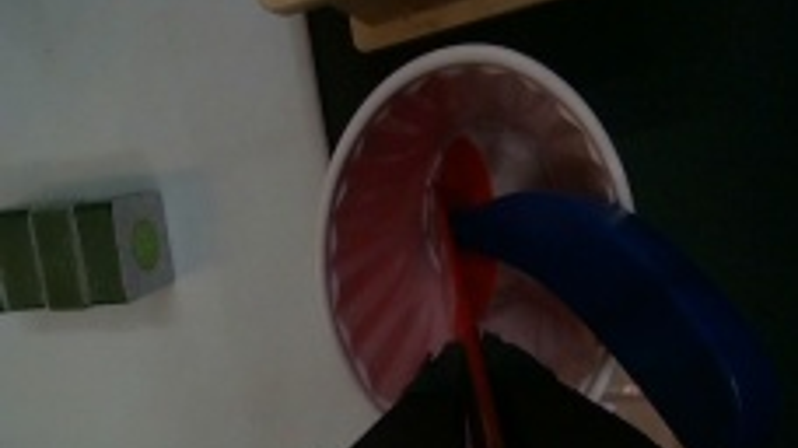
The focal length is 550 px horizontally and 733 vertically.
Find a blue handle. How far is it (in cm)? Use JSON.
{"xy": [694, 358], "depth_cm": 12.8}
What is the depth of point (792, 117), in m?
0.253
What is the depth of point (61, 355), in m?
0.320
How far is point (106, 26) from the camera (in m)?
0.284
